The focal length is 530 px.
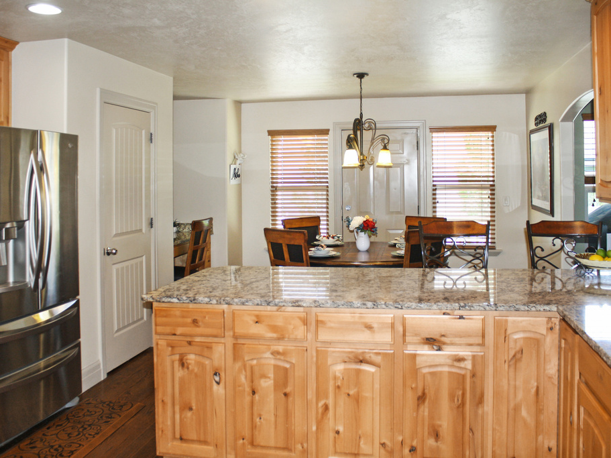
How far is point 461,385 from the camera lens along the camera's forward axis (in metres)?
2.11

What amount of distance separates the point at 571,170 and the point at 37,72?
4325mm

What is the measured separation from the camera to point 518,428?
209cm

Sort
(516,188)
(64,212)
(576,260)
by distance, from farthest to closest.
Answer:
(516,188), (64,212), (576,260)

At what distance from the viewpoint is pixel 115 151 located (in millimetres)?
4047

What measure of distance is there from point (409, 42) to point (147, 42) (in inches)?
73.5

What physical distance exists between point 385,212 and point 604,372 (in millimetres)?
4845

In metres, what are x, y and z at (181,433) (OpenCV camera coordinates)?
(-0.54, 0.89, 2.32)

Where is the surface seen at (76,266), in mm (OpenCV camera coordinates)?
(-1448, 237, 3348)

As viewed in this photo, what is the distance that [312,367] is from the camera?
7.17 feet

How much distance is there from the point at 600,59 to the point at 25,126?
3507mm

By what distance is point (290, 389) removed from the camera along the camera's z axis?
2205 millimetres

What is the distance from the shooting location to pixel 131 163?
14.0ft

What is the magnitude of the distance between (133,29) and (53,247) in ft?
4.88

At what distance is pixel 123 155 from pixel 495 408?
3250mm

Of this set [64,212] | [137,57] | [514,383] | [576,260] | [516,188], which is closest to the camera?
[514,383]

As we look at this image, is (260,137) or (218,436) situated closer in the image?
(218,436)

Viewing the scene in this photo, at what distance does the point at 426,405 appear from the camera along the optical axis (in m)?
2.12

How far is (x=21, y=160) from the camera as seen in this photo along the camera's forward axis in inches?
114

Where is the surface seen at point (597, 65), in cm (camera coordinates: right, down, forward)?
(138, -77, 252)

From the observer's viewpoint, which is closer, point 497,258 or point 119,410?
point 119,410

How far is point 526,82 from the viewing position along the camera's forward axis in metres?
5.38

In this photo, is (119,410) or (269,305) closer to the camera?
(269,305)
